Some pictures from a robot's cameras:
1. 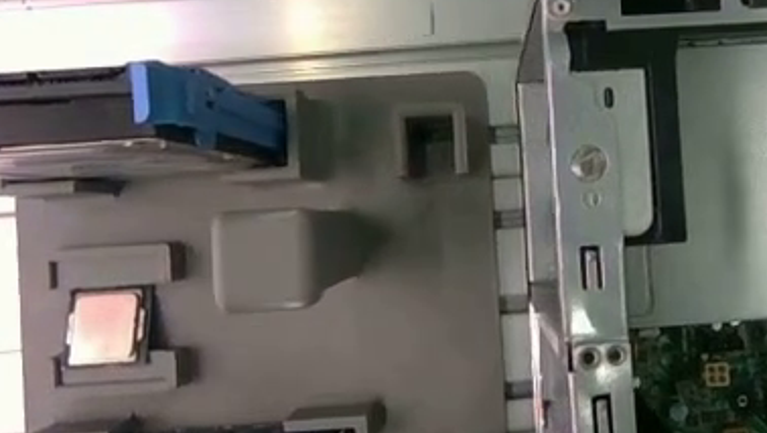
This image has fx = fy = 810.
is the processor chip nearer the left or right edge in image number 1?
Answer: left
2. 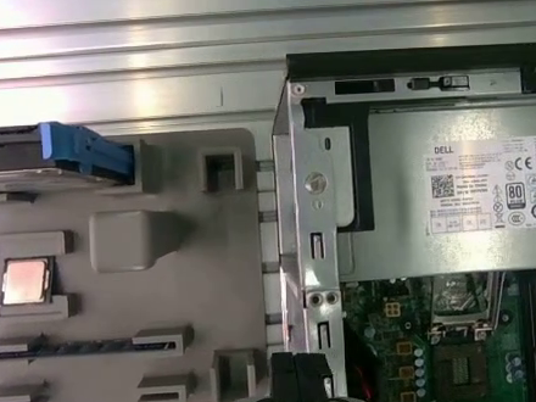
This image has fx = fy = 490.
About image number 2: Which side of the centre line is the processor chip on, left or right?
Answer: left
